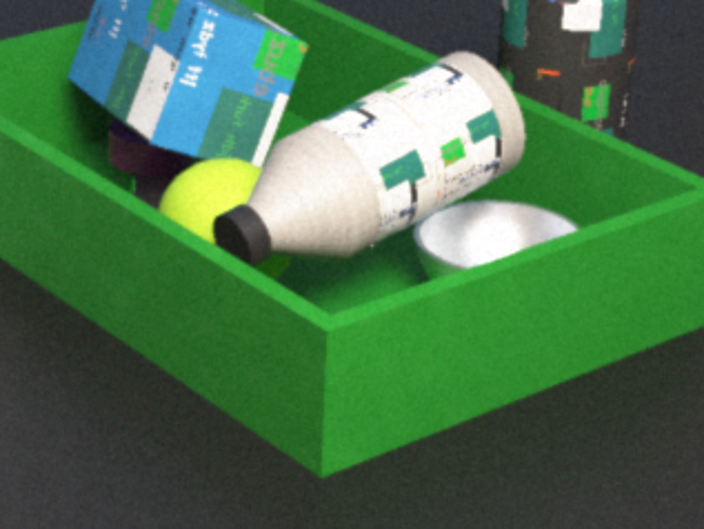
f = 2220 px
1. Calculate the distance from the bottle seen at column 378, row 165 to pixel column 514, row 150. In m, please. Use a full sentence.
The actual distance between the bottle seen at column 378, row 165 and pixel column 514, row 150 is close to 0.087 m.
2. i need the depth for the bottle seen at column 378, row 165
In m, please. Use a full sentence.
The camera is separated from the bottle seen at column 378, row 165 by 1.068 m.
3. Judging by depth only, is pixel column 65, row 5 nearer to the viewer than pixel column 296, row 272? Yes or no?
no
